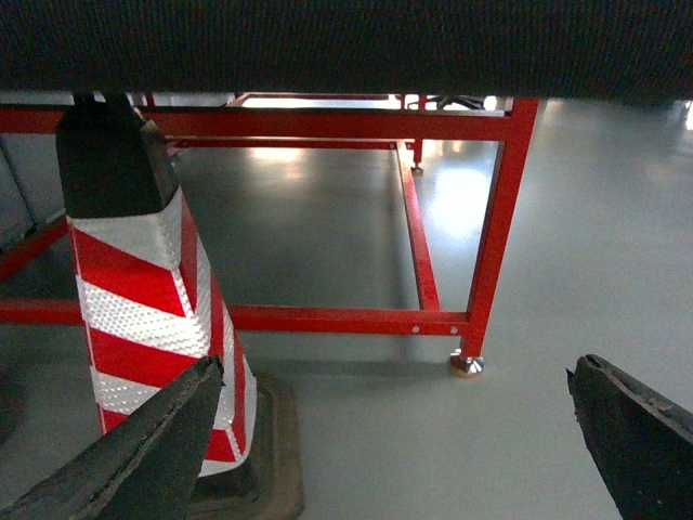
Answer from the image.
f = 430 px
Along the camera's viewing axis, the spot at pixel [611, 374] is 0.090 meters out.
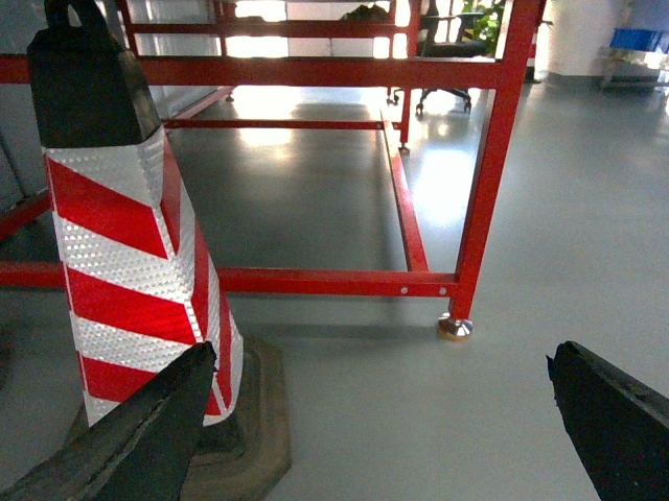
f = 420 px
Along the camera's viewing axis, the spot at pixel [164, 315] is 0.529 meters out.
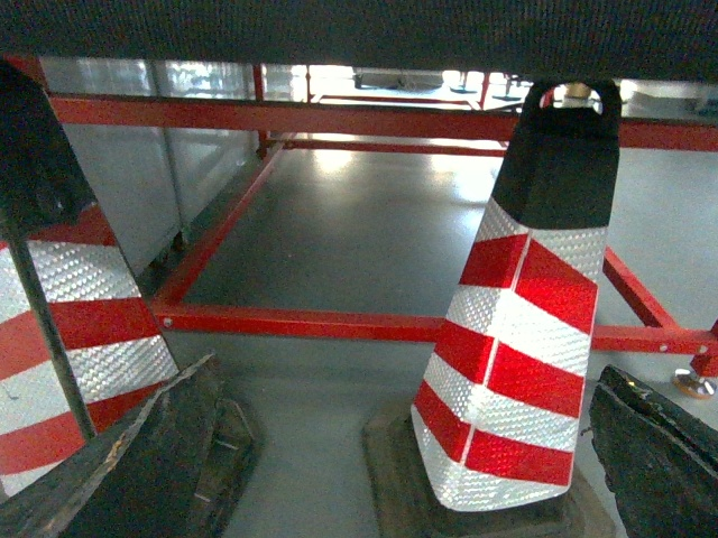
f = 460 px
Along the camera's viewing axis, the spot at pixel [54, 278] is 0.453 meters out.
